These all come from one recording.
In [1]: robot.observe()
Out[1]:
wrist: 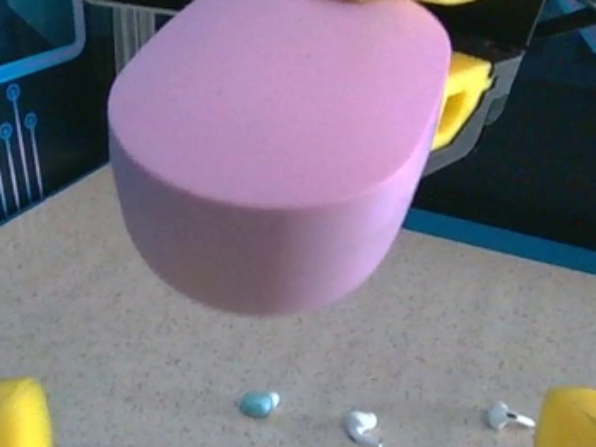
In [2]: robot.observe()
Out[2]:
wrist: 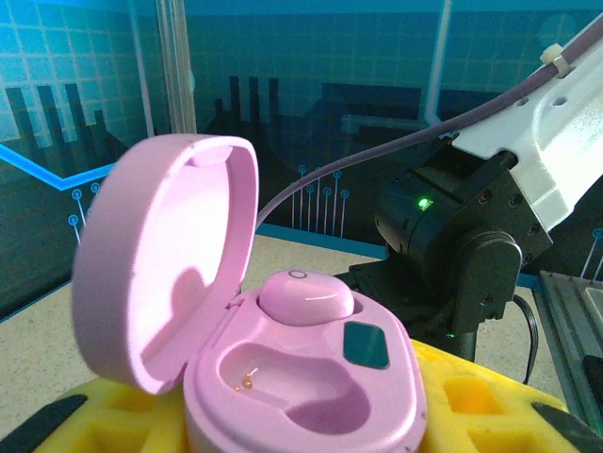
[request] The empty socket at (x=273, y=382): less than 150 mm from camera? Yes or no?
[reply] yes
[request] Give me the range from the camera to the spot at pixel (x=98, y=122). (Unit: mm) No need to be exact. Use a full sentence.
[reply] The estimated depth of the spot at pixel (x=98, y=122) from the camera is 622 mm.
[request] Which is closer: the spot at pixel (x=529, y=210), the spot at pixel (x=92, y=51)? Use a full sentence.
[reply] In the comparison between the spot at pixel (x=529, y=210) and the spot at pixel (x=92, y=51), the closer to the camera is the spot at pixel (x=529, y=210).
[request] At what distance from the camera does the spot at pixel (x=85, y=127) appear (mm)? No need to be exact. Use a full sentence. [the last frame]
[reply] The camera sees the spot at pixel (x=85, y=127) at a depth of 602 mm.
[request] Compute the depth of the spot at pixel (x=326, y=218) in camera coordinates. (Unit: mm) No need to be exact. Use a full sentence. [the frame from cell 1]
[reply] Seen from the camera, the spot at pixel (x=326, y=218) lies at a depth of 71 mm.
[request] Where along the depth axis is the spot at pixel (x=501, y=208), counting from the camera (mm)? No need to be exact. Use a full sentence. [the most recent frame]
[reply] Measured from the camera, the spot at pixel (x=501, y=208) is 174 mm away.
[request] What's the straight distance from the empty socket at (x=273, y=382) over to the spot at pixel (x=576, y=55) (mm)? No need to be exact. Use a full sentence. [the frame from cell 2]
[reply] The distance separating the empty socket at (x=273, y=382) and the spot at pixel (x=576, y=55) is roughly 218 mm.
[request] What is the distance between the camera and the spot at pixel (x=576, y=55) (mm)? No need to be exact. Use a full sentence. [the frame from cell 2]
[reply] From where the picture was taken, the spot at pixel (x=576, y=55) is about 183 mm away.
